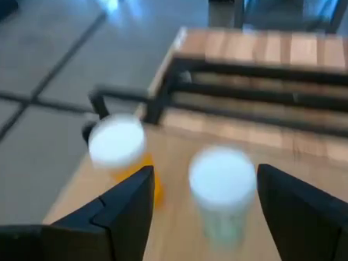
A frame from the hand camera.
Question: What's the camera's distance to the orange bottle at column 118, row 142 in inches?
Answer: 4.4 inches

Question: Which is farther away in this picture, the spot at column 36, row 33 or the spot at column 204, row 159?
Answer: the spot at column 36, row 33

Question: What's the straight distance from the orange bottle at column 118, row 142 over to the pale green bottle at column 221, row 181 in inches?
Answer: 1.9 inches

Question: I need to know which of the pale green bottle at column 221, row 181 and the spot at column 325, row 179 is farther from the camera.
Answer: the spot at column 325, row 179

